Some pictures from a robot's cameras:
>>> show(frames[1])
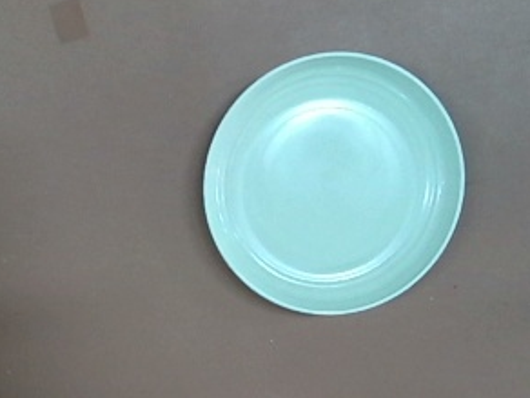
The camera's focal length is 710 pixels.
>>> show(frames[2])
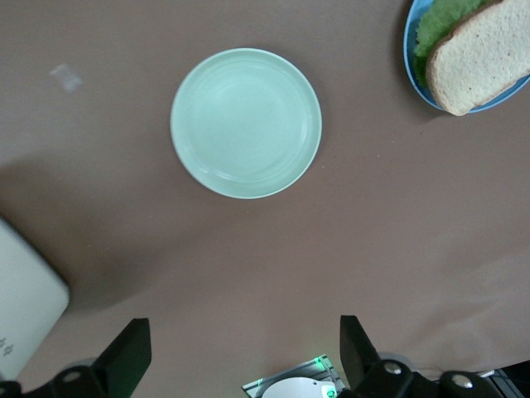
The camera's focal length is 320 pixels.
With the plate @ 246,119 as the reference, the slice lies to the right in the picture.
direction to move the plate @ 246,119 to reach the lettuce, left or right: right
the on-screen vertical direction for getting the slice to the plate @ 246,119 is down
